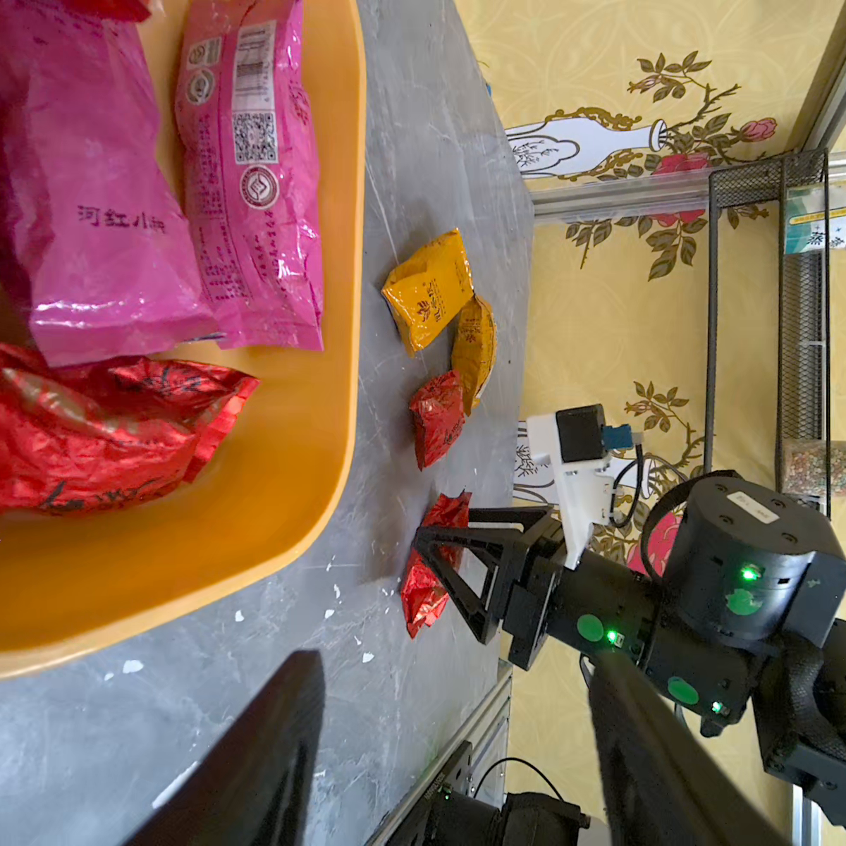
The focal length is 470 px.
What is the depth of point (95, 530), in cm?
16.4
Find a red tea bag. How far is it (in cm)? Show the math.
Location: (82, 438)
Edges: (53, 370), (72, 512)
Size in the image = √((72 − 53)² + (512 − 370)²) = 143 px
True size ≈ 4.2 cm
Distance = focal length × true size / size in the image = 470 × 4.2 / 143 = 13.8 cm
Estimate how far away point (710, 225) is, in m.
0.70
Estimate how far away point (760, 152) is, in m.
0.70
